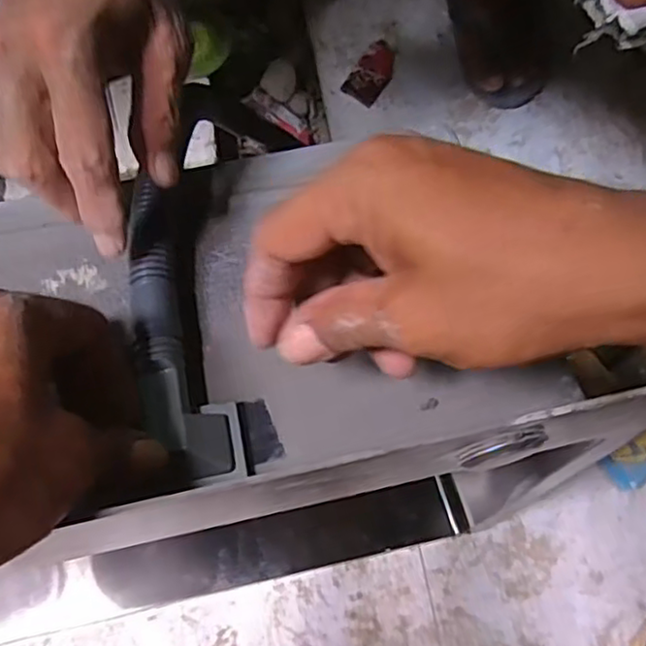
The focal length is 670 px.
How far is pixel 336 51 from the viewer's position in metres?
0.779

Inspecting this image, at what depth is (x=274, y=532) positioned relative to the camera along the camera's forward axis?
635mm

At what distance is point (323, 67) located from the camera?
777mm

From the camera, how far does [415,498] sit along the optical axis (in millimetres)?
651

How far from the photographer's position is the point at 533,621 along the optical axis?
25.26 inches

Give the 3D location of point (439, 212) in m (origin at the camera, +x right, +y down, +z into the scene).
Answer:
(0.035, -0.033, 0.203)

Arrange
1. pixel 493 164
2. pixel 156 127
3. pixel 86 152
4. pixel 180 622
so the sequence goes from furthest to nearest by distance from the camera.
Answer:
pixel 180 622 > pixel 156 127 > pixel 86 152 > pixel 493 164

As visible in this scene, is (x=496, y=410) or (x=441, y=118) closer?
(x=496, y=410)

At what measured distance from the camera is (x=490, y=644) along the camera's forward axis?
0.637m

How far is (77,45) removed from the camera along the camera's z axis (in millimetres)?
263

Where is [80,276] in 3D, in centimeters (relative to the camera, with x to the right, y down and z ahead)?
(-12.5, -2.4, 34.7)

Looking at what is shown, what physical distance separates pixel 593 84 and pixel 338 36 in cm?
31.1

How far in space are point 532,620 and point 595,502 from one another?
126mm

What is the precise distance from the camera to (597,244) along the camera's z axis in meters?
0.194

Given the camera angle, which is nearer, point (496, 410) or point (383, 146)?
point (383, 146)

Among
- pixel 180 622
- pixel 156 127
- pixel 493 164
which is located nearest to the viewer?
pixel 493 164

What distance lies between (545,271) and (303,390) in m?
0.150

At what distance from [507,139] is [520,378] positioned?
0.525 meters

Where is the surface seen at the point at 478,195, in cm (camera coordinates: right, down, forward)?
(4.7, -3.9, 20.2)

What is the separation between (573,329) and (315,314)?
0.094 m

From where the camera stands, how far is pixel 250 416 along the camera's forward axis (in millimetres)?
316

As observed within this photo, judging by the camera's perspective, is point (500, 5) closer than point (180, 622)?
No

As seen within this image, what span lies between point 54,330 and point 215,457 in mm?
92
